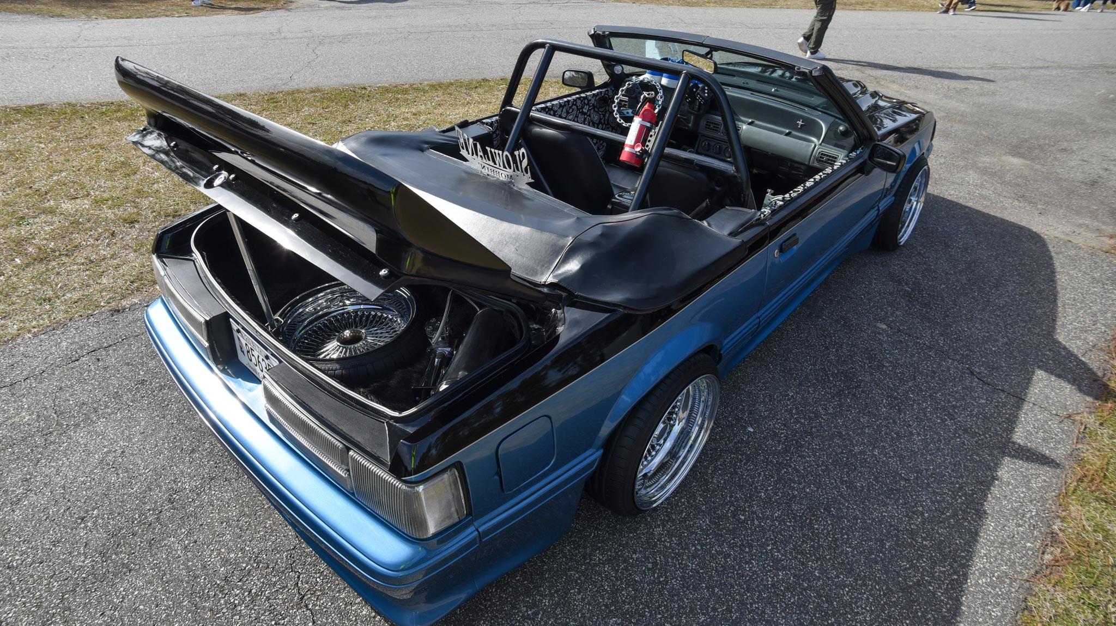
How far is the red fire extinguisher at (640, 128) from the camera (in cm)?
258.6
